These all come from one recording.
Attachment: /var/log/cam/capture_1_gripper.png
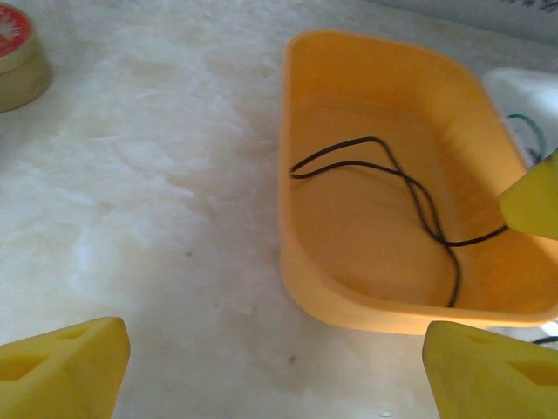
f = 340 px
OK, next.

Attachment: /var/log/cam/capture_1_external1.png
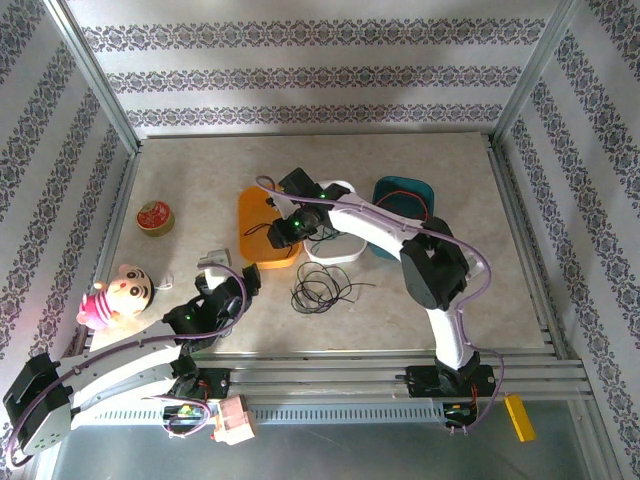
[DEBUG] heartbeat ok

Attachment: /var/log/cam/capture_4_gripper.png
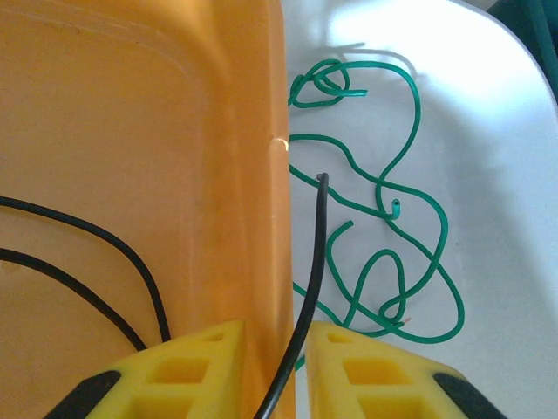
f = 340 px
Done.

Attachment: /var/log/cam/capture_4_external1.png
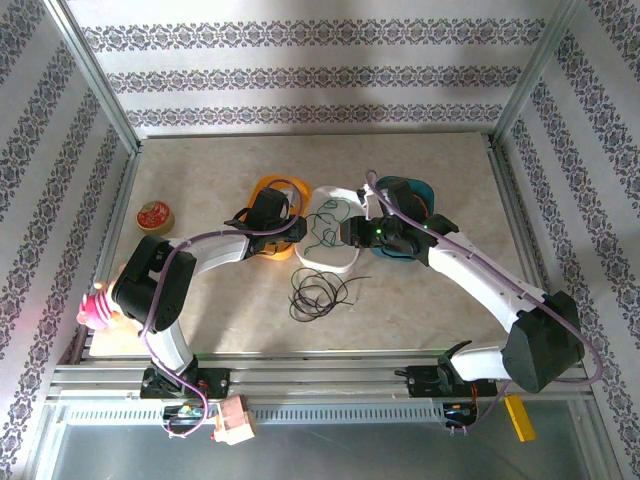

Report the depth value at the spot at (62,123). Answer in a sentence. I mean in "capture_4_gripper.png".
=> By my estimate, the spot at (62,123) is 138 mm from the camera.
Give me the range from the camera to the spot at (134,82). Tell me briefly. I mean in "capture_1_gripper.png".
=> The spot at (134,82) is at a depth of 308 mm.
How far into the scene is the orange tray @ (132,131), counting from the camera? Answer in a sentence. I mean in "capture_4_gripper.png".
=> Seen from the camera, the orange tray @ (132,131) lies at a depth of 147 mm.
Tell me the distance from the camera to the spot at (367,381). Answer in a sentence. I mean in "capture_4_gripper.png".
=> The camera sees the spot at (367,381) at a depth of 74 mm.
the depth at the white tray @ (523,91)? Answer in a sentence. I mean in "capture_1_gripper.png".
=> From where the picture was taken, the white tray @ (523,91) is about 309 mm away.
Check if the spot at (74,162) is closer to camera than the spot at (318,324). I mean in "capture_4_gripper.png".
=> No
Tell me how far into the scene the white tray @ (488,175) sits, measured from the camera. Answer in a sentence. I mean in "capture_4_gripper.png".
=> The white tray @ (488,175) has a depth from the camera of 203 mm.
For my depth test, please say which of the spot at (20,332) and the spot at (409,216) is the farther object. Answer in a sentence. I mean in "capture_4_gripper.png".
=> Ranking the spot at (20,332) and the spot at (409,216) by depth, the farther comes out as the spot at (409,216).
